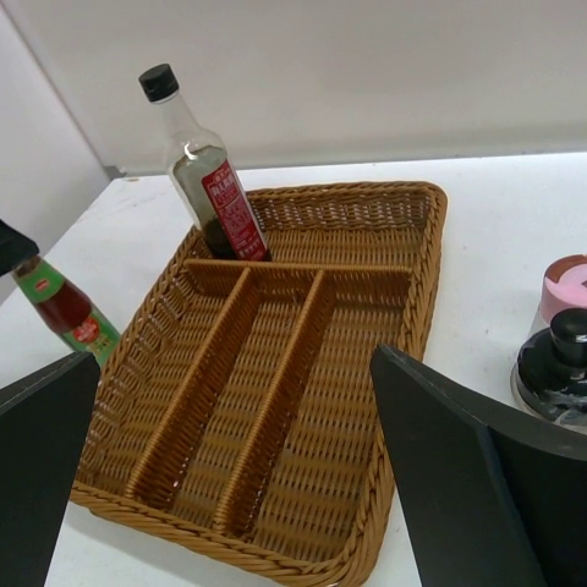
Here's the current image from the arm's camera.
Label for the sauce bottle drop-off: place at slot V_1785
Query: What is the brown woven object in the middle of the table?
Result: It is a wicker basket tray with dividers.
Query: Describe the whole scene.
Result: A woven tray with several compartments sits on a white surface, with a clear bottle standing in its back section. Another bottle with green and red colouring is at the left, and items with pink and black tops are at the right. Dark gripper parts show at the edges of the view.
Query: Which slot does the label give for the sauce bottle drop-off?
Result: The label gives slot V_1785.
Query: If you want to line up with the brown wicker divided tray at pixel (360,520), is it a left or a right move? Use a full sentence.
Result: For alignment with the brown wicker divided tray at pixel (360,520), the direction of travel is right.
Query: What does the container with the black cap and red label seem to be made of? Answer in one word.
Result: Glass
Query: Which side of the fingers is the spot at pixel (576,365) on, and how far over? Use a full sentence.
Result: Laterally, the spot at pixel (576,365) lies away from the gripper tips by 18.1 centimetres right.
Query: How far apart are the jaw tips and the tall black-capped bottle at pixel (202,165)? Use a full sentence.
Result: The separation between the fingertips and the tall black-capped bottle at pixel (202,165) measures 34.4 centimetres.
